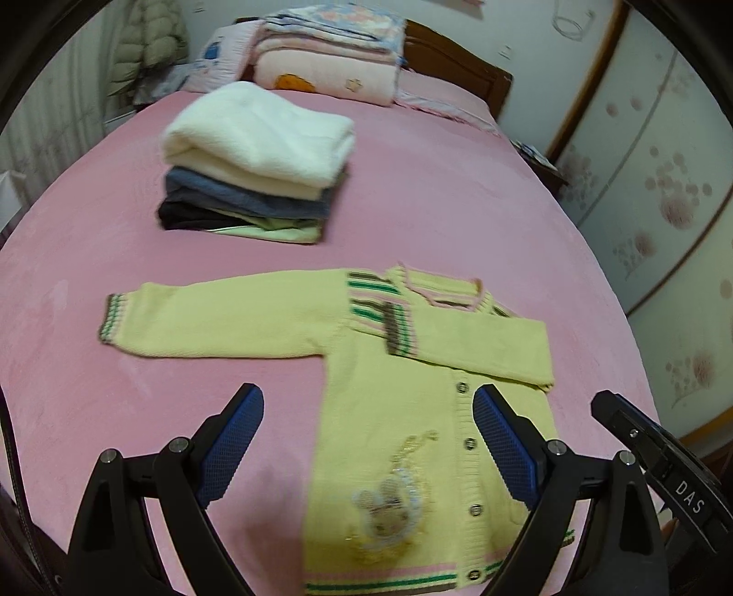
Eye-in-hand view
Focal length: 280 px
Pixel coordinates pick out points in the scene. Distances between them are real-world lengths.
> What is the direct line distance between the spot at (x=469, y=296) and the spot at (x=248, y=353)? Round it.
31 cm
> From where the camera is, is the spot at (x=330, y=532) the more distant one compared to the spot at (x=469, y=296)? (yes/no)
No
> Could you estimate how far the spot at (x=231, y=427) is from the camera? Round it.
8 cm
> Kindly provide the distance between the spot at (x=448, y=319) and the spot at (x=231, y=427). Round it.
32 cm
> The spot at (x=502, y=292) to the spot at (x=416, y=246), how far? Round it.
17 cm
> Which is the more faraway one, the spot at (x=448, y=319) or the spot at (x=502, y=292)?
The spot at (x=502, y=292)
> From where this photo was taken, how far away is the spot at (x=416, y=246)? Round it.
45 cm
